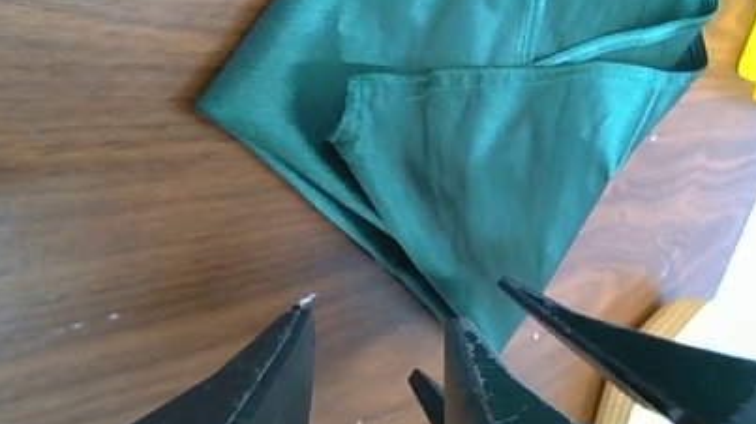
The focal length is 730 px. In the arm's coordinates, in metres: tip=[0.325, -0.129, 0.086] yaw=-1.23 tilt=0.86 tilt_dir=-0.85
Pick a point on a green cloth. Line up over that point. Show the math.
Green cloth: at (473, 45)
Spot straight below the gripper: (169, 192)
Error right in the picture ≈ 0.124 m
Error up in the picture ≈ 0.009 m
Picture right, in the arm's axes = (cos(yaw), sin(yaw)) = (cos(-1.23), sin(-1.23)) = (0.334, -0.942)
Picture up, in the arm's axes = (-sin(yaw), cos(yaw)) = (0.942, 0.334)
Move = error right × picture right + error up × picture up = 0.124 × (0.334, -0.942) + 0.009 × (0.942, 0.334) = (0.050, -0.114) m
Target = tip + move = (0.325, -0.129) + (0.050, -0.114) = (0.375, -0.243) m
Length of the move = √(0.050² + (-0.114)²) = 0.124 m
Lined up before the move (within 0.02 m)? 0.124 ≥ 0.02, so no
